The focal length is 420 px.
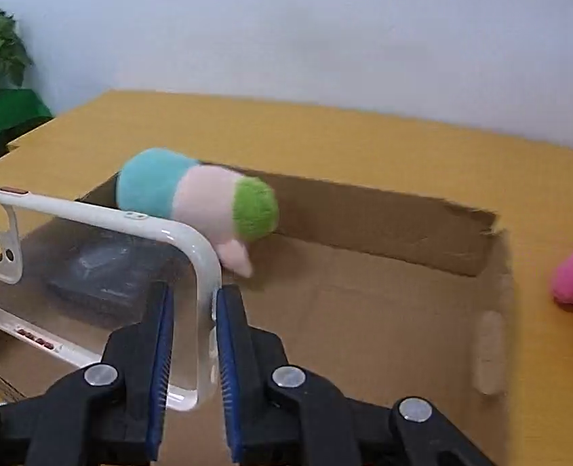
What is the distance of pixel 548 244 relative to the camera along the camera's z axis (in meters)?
0.496

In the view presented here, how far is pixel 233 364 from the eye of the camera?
88 millimetres

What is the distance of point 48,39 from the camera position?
3.283 ft

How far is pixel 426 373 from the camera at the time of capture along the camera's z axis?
0.342 metres

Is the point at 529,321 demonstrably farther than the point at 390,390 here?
Yes

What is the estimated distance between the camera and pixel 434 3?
0.706 m

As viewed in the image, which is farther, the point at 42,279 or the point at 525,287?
the point at 525,287

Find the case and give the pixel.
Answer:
(80, 277)

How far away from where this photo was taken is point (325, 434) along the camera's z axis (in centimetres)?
6.9

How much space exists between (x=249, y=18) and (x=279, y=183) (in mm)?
549

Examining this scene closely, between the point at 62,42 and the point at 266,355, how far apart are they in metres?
1.247

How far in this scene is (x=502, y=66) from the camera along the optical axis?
0.734 meters

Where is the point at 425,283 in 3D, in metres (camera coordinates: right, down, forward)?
(0.151, 0.056, 0.434)

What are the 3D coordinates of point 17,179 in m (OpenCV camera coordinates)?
(-0.464, -0.085, 0.616)

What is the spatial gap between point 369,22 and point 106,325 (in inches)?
31.78

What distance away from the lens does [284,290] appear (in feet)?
1.401

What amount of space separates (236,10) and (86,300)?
0.848m

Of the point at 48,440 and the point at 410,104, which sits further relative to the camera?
the point at 410,104
